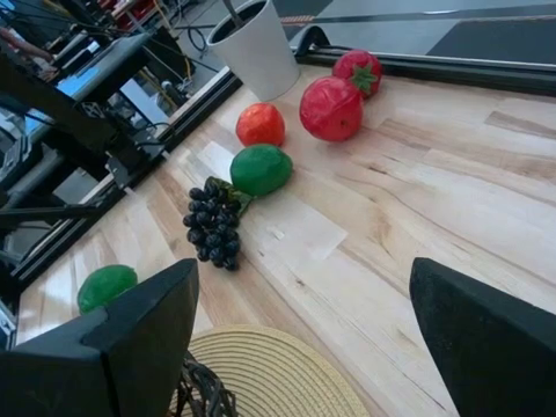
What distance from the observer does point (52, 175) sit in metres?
1.09

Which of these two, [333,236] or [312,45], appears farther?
[312,45]

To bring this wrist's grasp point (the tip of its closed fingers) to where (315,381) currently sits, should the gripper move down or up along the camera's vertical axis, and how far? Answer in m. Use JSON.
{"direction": "down", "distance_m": 0.124}

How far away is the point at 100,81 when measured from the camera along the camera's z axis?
1088mm

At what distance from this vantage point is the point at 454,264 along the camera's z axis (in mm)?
316

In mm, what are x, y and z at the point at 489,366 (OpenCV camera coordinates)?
(41, 31, 73)

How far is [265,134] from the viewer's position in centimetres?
54.7

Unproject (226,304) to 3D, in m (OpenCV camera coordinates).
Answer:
(-0.059, 0.108, 0.425)

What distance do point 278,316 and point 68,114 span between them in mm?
513

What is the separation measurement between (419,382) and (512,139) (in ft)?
0.81

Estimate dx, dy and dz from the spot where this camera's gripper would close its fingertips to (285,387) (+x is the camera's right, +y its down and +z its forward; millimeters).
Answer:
(-2, 134, 212)

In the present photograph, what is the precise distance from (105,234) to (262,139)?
15.06 inches

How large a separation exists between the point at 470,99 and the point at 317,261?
0.838 ft

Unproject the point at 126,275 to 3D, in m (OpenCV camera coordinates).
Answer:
(-0.207, 0.091, 0.508)

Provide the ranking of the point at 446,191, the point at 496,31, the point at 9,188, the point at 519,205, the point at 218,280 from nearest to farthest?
the point at 519,205 < the point at 446,191 < the point at 218,280 < the point at 9,188 < the point at 496,31

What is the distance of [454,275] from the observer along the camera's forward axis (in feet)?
0.30

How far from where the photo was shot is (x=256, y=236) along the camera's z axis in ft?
1.55

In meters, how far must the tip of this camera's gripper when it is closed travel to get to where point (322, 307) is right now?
0.26

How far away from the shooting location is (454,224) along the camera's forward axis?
0.34m

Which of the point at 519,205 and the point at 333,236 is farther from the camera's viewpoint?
the point at 333,236

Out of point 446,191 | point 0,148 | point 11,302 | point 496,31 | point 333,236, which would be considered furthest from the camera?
point 496,31

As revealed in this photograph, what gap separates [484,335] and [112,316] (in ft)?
0.24

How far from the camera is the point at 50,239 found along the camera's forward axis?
0.80 m

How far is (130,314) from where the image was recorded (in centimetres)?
7.0

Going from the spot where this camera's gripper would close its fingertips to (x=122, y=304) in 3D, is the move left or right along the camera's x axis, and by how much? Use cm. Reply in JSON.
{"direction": "left", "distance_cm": 4.0}

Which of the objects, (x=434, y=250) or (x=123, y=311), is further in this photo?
(x=434, y=250)

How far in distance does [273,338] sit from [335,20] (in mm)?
3632
